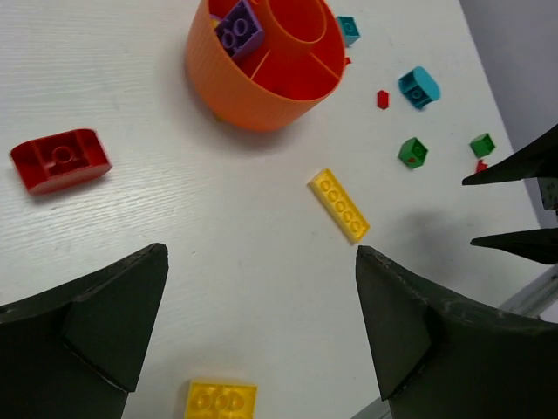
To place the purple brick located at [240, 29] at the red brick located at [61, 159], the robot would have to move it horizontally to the left in the image.
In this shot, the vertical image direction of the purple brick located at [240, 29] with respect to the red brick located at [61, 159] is up.
